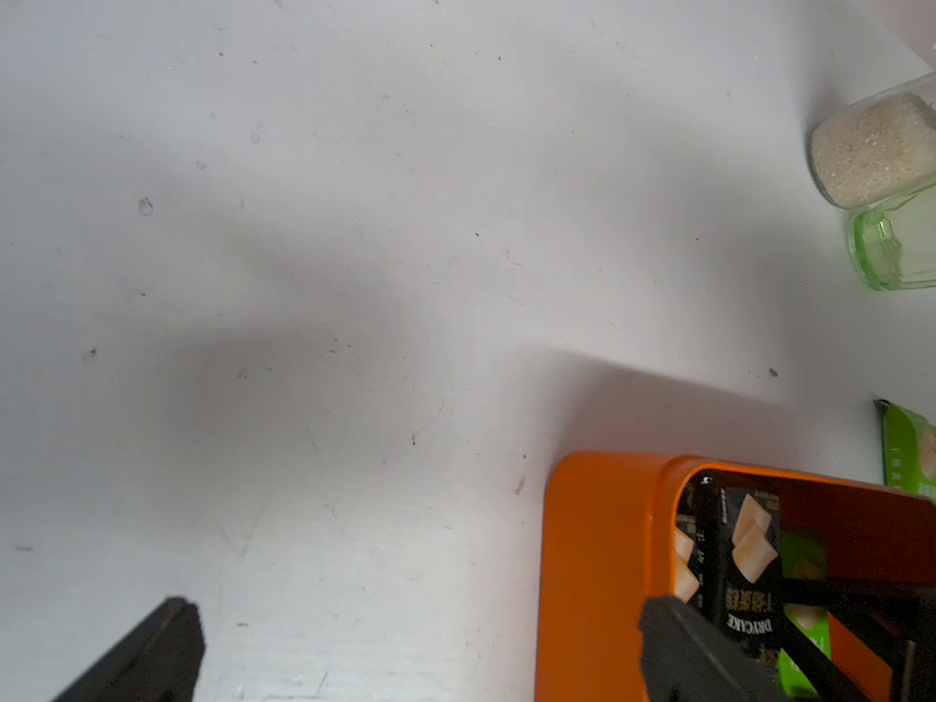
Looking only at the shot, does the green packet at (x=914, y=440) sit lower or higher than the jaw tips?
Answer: higher
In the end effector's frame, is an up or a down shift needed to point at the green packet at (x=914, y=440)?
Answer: down
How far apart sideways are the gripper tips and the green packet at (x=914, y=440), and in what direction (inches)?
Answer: 12.3 right
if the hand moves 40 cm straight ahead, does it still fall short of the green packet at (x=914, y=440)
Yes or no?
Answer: no
